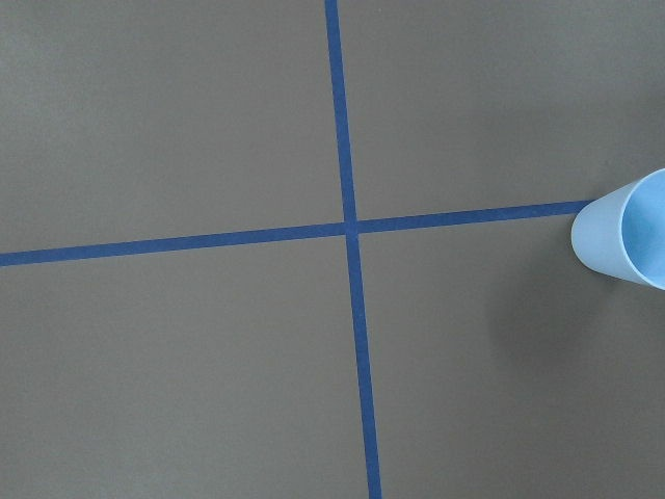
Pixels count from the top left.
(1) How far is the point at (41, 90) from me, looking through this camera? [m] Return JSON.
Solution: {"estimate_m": 0.385}
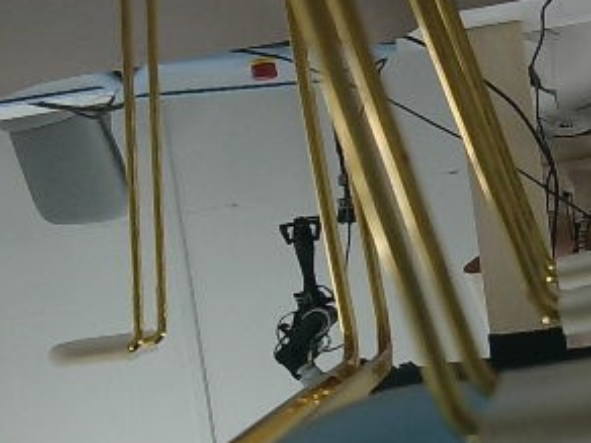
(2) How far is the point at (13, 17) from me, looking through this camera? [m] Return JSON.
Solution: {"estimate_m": 0.503}
